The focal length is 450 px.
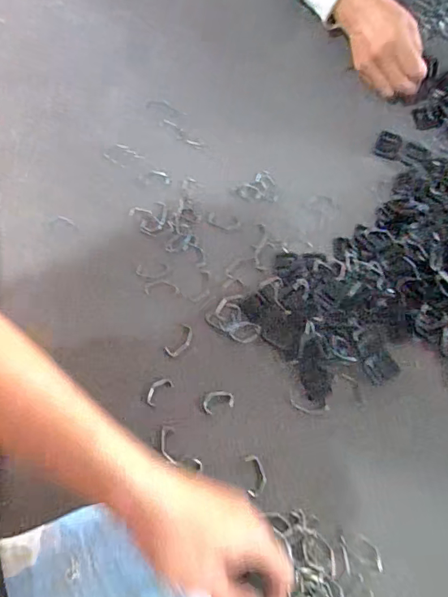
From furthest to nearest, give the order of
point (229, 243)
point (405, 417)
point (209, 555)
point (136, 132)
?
point (136, 132), point (229, 243), point (405, 417), point (209, 555)

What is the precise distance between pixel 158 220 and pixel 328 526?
1.221 feet

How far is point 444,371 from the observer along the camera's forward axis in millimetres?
475

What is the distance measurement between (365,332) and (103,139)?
1.315 ft

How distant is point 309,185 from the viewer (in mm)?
555

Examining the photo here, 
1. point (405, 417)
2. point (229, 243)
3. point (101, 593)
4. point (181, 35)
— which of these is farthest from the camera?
point (181, 35)

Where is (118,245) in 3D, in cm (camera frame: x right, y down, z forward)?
(-12.3, -6.2, 52.0)

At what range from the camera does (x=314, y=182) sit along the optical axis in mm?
558

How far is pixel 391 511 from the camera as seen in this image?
0.437 metres

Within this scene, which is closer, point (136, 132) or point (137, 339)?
point (137, 339)

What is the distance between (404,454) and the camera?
17.86 inches

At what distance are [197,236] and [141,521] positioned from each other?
33.6 cm

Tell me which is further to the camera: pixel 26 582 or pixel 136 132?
pixel 136 132

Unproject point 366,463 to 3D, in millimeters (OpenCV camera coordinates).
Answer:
(144, 167, 450)

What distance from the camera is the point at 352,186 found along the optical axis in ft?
1.801

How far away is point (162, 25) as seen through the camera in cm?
63.4

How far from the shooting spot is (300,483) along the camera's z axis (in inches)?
17.43

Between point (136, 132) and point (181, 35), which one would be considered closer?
point (136, 132)

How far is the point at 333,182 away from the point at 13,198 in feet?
1.264

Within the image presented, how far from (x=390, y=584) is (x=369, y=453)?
0.380ft

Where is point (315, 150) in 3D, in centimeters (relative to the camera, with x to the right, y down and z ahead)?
(12.6, -20.4, 61.1)

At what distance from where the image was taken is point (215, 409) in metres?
0.462

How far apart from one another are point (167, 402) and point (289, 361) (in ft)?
0.443
